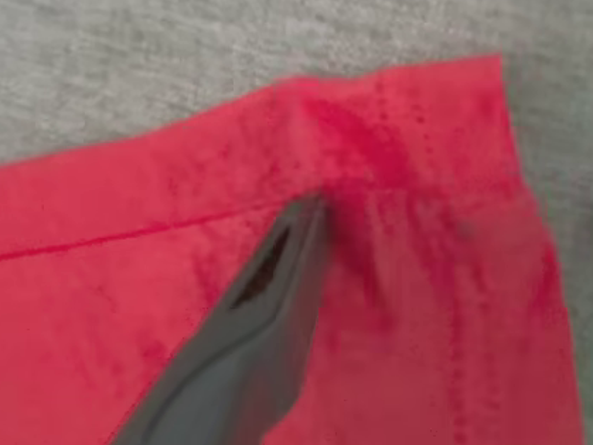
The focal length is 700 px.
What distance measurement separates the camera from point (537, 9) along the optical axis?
0.09 metres

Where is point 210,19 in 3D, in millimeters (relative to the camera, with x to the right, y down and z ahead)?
(-12, -30, 105)

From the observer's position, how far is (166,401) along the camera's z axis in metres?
0.08

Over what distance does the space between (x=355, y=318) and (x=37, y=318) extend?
2.01 inches

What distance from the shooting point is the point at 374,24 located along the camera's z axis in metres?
0.10

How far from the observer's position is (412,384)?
0.10 m

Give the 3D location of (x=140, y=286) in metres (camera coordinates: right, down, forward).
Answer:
(-0.023, 0.010, 0.114)

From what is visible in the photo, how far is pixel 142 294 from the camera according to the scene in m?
0.11

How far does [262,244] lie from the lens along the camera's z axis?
0.10 meters

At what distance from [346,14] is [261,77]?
0.01 meters

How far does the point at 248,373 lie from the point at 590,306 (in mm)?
50

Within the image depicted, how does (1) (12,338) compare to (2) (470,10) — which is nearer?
(2) (470,10)

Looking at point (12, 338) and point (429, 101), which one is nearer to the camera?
point (429, 101)

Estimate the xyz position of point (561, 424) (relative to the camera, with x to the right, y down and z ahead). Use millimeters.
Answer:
(38, 30, 97)

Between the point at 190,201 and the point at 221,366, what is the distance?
0.118 ft

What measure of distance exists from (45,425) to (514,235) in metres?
0.08

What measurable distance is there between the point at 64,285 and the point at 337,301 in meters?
0.04

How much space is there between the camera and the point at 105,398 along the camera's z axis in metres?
0.12

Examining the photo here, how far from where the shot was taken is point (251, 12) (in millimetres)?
103

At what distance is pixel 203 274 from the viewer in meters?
0.11
